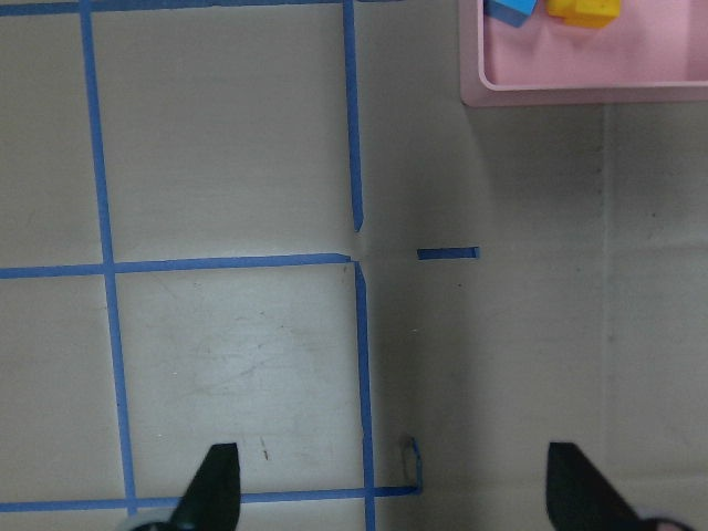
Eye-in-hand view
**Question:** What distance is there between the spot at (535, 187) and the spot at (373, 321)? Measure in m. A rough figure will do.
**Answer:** about 0.20 m

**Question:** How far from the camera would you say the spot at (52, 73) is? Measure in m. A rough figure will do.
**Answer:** about 0.47 m

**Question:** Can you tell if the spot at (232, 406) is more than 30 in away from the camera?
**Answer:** nope

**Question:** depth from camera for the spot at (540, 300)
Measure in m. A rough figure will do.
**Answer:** about 0.50 m

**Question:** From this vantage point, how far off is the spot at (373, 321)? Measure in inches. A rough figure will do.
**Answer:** about 20 in

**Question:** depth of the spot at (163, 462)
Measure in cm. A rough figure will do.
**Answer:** about 51 cm

